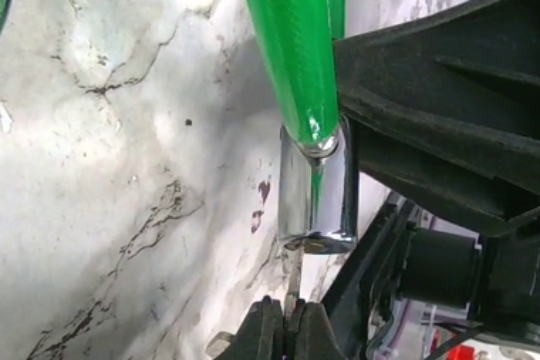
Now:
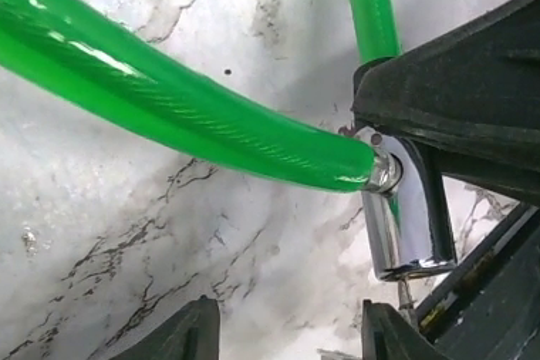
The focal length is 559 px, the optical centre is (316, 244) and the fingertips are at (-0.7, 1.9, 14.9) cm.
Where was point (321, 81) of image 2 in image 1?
[256, 135]
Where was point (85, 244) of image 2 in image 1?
[28, 342]
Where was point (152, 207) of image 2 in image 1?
[101, 285]
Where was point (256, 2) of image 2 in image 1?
[220, 45]
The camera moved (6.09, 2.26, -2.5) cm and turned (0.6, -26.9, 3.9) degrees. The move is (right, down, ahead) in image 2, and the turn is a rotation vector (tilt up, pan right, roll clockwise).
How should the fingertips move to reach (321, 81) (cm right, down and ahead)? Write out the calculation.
In image 1: (256, 135)
Lens distortion: small
With the camera's turn undone = (256, 135) rotated by (-0.6, 26.9, -3.9) degrees = (520, 130)
Shift in x = 520 - 321 = 199 px
Pixels from centre = 520 - 316 = 204 px
Depth = (focal length * move right - pixels from centre * move ahead) / shift = (559 * 6.09 - 204 * (-2.5)) / 199 = (3404.31 - (-510)) / 199 = 3914.31 / 199 = 19.7 cm
Right of the camera = (x - centre x) * depth / focal length = (321 - 316) * 19.7 / 559 = 0.2 cm
Down from the camera = (y - centre y) * depth / focal length = (81 - 244) * 19.7 / 559 = -5.7 cm
Offset = (right, down, depth) - fingertips = (0.2, -5.7, 19.7) - (-0.7, 1.9, 14.9) = (0.9, -7.6, 4.8) cm
Would closing now pinch that exact spot? no
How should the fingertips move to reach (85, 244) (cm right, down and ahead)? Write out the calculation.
In image 1: (28, 342)
Lens distortion: small
With the camera's turn undone = (28, 342) rotated by (-0.6, 26.9, -3.9) degrees = (319, 346)
Shift in x = 319 - 85 = 234 px
Pixels from centre = 319 - 316 = 3 px
Depth = (focal length * move right - pixels from centre * move ahead) / shift = (559 * 6.09 - 3 * (-2.5)) / 234 = (3404.31 - (-7.5)) / 234 = 3411.81 / 234 = 14.6 cm
Right of the camera = (x - centre x) * depth / focal length = (85 - 316) * 14.6 / 559 = -6.0 cm
Down from the camera = (y - centre y) * depth / focal length = (244 - 244) * 14.6 / 559 = 0.0 cm
Offset = (right, down, depth) - fingertips = (-6.0, 0.0, 14.6) - (-0.7, 1.9, 14.9) = (-5.3, -1.9, -0.3) cm
Would closing now pinch that exact spot? no
